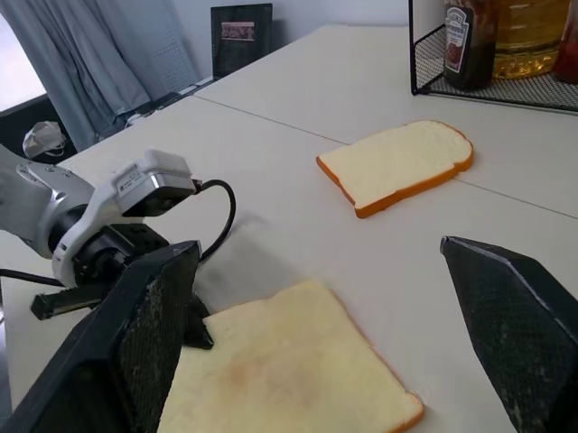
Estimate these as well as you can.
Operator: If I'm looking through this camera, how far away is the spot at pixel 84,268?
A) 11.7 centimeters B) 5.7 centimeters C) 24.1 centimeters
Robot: C) 24.1 centimeters
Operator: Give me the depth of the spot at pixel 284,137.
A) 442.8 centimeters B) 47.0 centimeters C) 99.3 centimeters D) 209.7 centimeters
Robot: B) 47.0 centimeters
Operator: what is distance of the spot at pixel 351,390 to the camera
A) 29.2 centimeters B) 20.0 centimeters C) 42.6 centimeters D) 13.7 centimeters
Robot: B) 20.0 centimeters
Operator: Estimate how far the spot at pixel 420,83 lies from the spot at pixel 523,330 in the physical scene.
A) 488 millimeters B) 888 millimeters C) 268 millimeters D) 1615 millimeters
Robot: A) 488 millimeters
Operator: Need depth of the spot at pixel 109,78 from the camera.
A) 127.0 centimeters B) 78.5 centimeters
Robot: A) 127.0 centimeters
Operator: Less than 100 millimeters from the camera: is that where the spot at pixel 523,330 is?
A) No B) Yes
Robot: B) Yes
